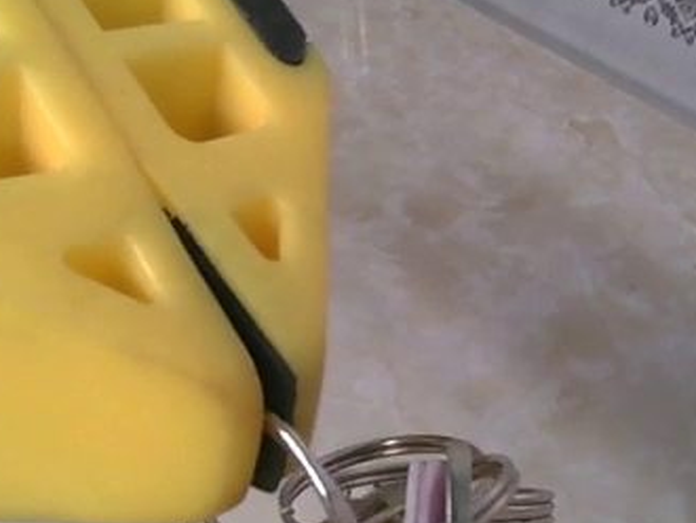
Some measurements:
What's the length of the vector from pixel (247, 450) to pixel (412, 372) (mm)? Number only.
Answer:
385
What's the length of the vector from pixel (384, 302) to pixel (481, 279) (mm)? Number only.
Answer:
60
What's the length of the vector from pixel (363, 85) to pixel (79, 7) (mm)? Number only.
Answer:
579
Find the depth of pixel (363, 85). (in mm) Number only.
Answer:
640
What depth would a depth sensor at the camera report for pixel (79, 7) (mm)? Number only.
Answer:
73
Taking pixel (182, 3) as the reference, how far behind it is pixel (384, 302) in depth (mm)? Number only.
Answer:
397
Estimate the distance between the camera and pixel (247, 450). (in mm) Number only.
Answer:
62
distance from camera to pixel (481, 279) (mm)? Number only.
Answer:
487
